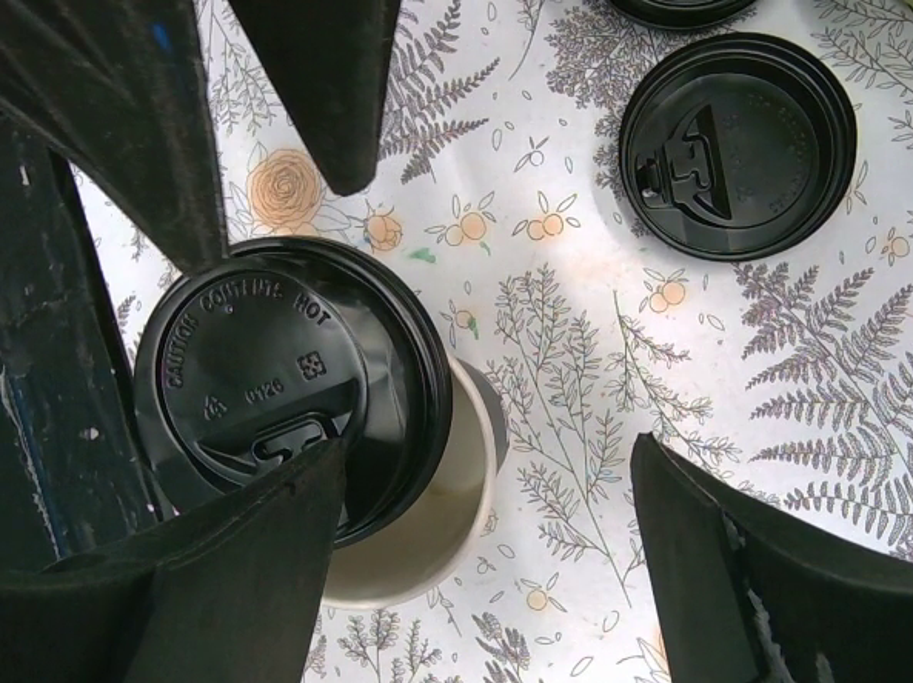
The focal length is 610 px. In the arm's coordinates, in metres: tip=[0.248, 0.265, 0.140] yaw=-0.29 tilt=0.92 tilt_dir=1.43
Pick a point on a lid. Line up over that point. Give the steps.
Lid: pixel (736, 137)
Spot straight below the gripper: (500, 448)
Error right in the picture ≈ 0.082 m
Error up in the picture ≈ 0.124 m
Picture right, in the arm's axes = (cos(yaw), sin(yaw)) = (cos(-0.29), sin(-0.29)) = (0.958, -0.286)
Picture up, in the arm's axes = (-sin(yaw), cos(yaw)) = (0.286, 0.958)
Move = error right · picture right + error up · picture up = 0.082 · (0.958, -0.286) + 0.124 · (0.286, 0.958) = (0.114, 0.095) m
New position = tip + move = (0.248, 0.265) + (0.114, 0.095) = (0.362, 0.360) m
Distance to move = √(0.114² + 0.095²) = 0.148 m
Lined up to begin with (within 0.02 m)? 0.148 ≥ 0.02, so no
